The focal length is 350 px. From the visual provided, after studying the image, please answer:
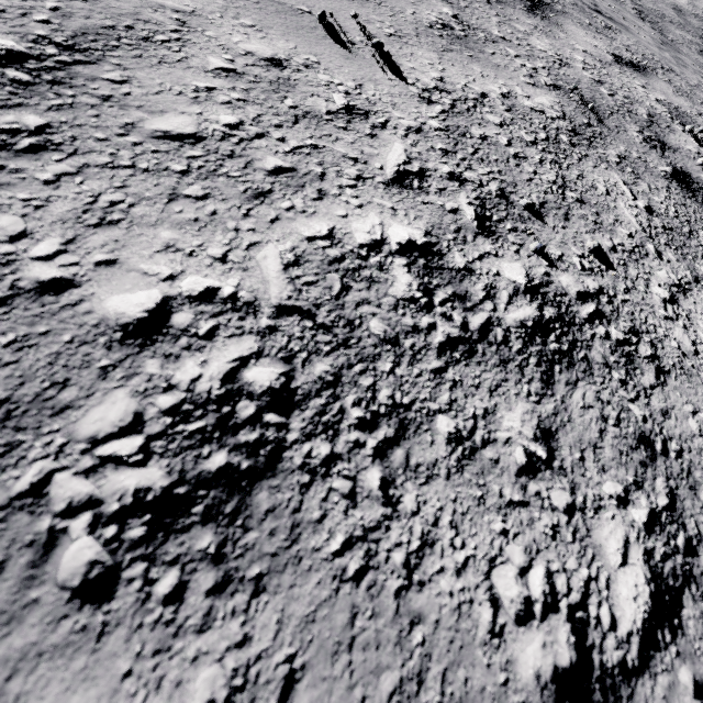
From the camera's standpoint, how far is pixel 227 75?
2.96 ft

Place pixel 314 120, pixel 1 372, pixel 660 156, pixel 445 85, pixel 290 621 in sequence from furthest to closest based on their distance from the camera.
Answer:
1. pixel 660 156
2. pixel 445 85
3. pixel 314 120
4. pixel 1 372
5. pixel 290 621

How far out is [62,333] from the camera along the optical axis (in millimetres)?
456

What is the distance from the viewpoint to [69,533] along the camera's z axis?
36 cm

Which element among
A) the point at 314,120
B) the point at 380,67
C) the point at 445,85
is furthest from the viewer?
the point at 445,85

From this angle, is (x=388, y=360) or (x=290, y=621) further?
(x=388, y=360)

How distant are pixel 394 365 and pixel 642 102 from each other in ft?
10.4

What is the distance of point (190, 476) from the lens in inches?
16.5

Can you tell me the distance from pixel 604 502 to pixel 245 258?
74 centimetres

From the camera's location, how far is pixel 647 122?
2.16m

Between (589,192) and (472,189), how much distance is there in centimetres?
59

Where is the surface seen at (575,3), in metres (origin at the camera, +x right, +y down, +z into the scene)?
(2.53, -3.94, 3.98)

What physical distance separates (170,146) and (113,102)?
0.16 metres

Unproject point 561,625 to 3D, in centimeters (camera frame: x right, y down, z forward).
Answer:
(28, 37, 47)

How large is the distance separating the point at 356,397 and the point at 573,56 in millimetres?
3288

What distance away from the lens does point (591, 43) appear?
3023 mm

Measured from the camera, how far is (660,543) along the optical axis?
59 centimetres

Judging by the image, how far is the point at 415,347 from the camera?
64 centimetres

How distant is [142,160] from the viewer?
66 centimetres

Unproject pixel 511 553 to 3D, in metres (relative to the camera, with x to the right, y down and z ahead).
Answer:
(0.23, 0.29, 0.50)

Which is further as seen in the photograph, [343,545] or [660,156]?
[660,156]

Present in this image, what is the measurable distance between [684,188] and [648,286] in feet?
3.71

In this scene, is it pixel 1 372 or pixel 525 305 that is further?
pixel 525 305
